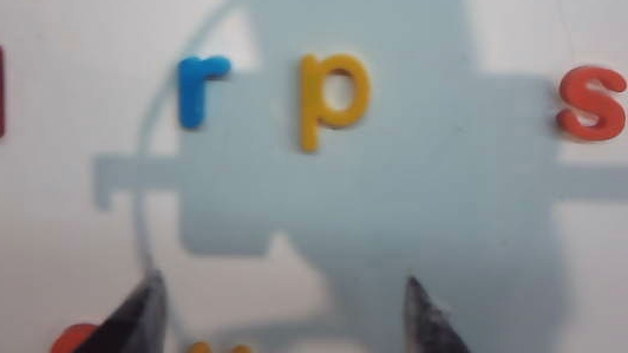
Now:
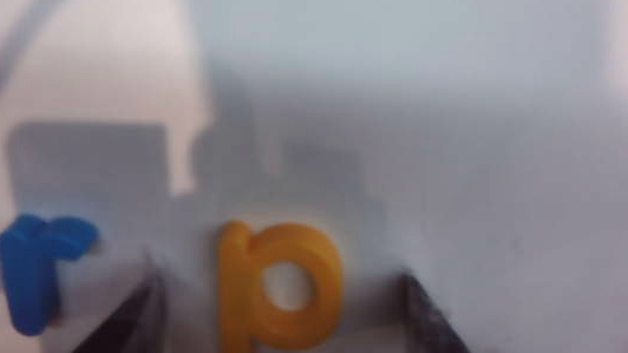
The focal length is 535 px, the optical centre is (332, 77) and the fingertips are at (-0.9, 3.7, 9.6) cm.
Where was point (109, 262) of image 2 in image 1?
[235, 85]
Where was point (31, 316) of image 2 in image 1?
[191, 112]
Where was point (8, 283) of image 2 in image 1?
[181, 91]
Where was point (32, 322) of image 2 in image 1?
[191, 117]
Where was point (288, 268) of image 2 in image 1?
[339, 80]
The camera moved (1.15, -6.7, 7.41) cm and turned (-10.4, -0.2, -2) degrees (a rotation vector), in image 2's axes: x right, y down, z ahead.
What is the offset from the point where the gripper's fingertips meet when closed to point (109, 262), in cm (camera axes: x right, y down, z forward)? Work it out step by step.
Same point in image 1: (235, 85)
Lens distortion: small
Corrected for the turn = (235, 85) rotated by (10.4, 0.2, 2) degrees = (237, -16)
Shift in y = -16 - 262 = -278 px
Pixels from centre = -16 - 77 = -93 px
Depth = (focal length * move down - pixels from centre * move ahead) / shift = (535 * (-6.7) - (-93) * 7.41) / (-278) = (-3584.5 - (-689.13)) / (-278) = -2895.37 / (-278) = 10.4 cm
Right of the camera = (x - centre x) * depth / focal length = (109 - 332) * 10.4 / 535 = -4.3 cm
Down from the camera = (y - centre y) * depth / focal length = (262 - 77) * 10.4 / 535 = 3.6 cm
From the fingertips = (right, down, depth) - fingertips = (-4.3, 3.6, 10.4) - (-0.9, 3.7, 9.6) = (-3.4, -0.1, 0.8) cm
Between the fingers? maybe
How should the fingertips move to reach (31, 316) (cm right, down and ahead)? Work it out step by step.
Same point in image 1: (191, 112)
Lens distortion: small
Corrected for the turn = (191, 112) rotated by (10.4, 0.2, 2) degrees = (193, 10)
Shift in y = 10 - 316 = -306 px
Pixels from centre = 10 - 77 = -67 px
Depth = (focal length * move down - pixels from centre * move ahead) / shift = (535 * (-6.7) - (-67) * 7.41) / (-306) = (-3584.5 - (-496.47)) / (-306) = -3088.03 / (-306) = 10.1 cm
Right of the camera = (x - centre x) * depth / focal length = (31 - 332) * 10.1 / 535 = -5.7 cm
Down from the camera = (y - centre y) * depth / focal length = (316 - 77) * 10.1 / 535 = 4.5 cm
From the fingertips = (right, down, depth) - fingertips = (-5.7, 4.5, 10.1) - (-0.9, 3.7, 9.6) = (-4.8, 0.8, 0.5) cm
Between the fingers? maybe
